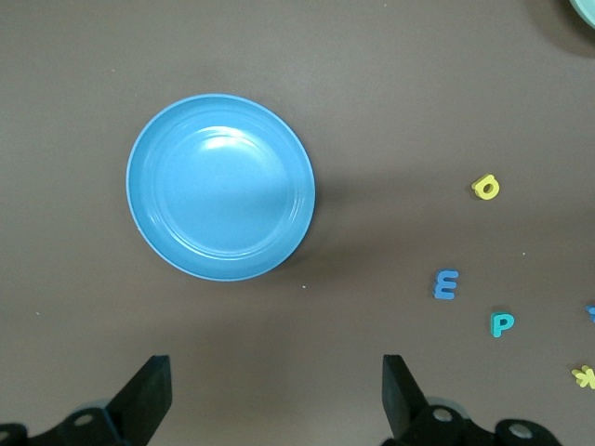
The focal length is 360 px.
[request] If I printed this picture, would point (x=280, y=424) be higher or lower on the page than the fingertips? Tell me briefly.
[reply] In the picture, point (x=280, y=424) appears lower than the fingertips.
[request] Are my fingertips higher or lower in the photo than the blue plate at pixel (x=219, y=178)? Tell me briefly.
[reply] In the photo, the fingertips appear lower than the blue plate at pixel (x=219, y=178).
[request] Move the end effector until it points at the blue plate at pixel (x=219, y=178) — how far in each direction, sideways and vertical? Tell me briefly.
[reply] Roughly 7.7 centimetres to the left and 9.4 centimetres up.
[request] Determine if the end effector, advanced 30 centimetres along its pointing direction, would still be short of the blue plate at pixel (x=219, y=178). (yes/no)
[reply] no
